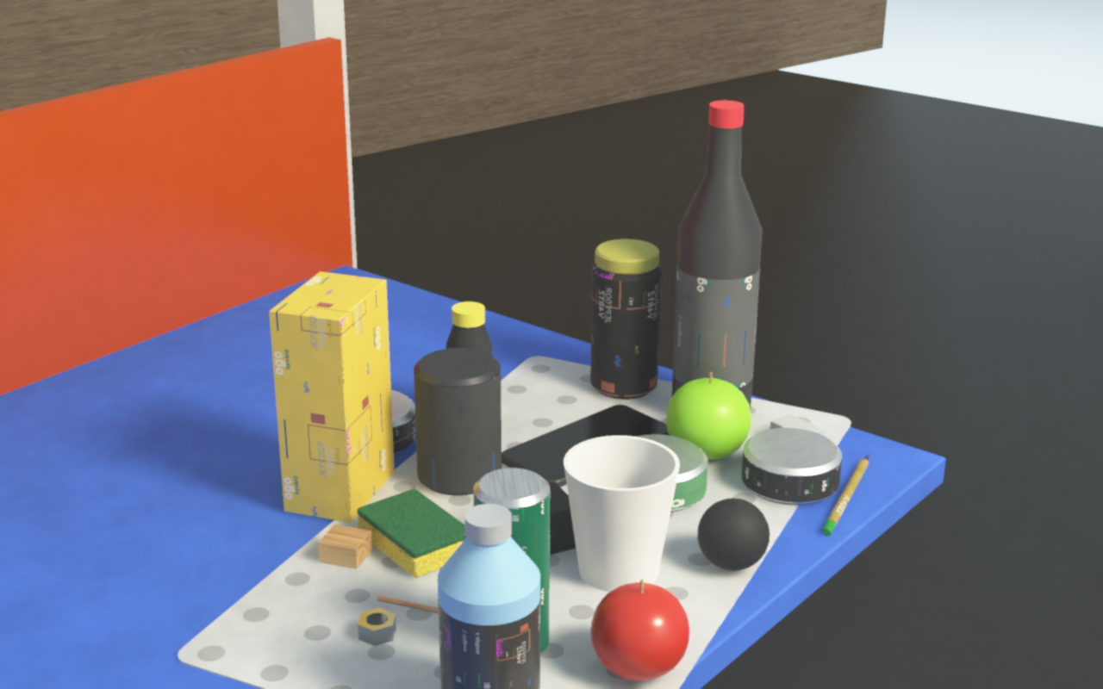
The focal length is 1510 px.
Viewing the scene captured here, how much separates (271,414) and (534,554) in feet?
1.586

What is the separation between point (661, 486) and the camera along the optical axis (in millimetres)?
1124

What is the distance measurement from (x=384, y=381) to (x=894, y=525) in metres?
1.798

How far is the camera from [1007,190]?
15.631ft

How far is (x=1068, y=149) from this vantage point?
518.9 centimetres

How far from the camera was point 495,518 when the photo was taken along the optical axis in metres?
0.969

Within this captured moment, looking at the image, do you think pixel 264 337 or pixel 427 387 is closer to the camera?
pixel 427 387

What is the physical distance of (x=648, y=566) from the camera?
116.1 centimetres

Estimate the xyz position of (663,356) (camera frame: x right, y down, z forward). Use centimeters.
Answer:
(26.7, 2.8, 358.8)

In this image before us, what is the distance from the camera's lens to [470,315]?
137.0 centimetres

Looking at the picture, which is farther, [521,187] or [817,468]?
[521,187]

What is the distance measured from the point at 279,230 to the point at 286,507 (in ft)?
1.729

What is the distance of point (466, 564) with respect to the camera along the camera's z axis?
970 millimetres

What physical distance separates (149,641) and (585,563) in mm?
329

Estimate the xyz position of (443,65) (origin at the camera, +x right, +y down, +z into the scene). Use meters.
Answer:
(-0.370, -0.957, 5.177)

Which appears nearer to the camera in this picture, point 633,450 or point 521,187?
point 633,450

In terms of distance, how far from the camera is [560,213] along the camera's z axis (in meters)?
4.545
